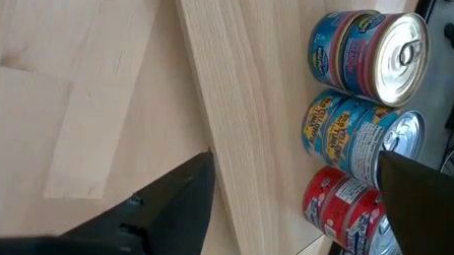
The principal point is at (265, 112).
Operator: Vector, fingertips to the lid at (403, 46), camera axes x right, y up, z backward, cm.
Robot: (11.7, 7.6, -19.3)
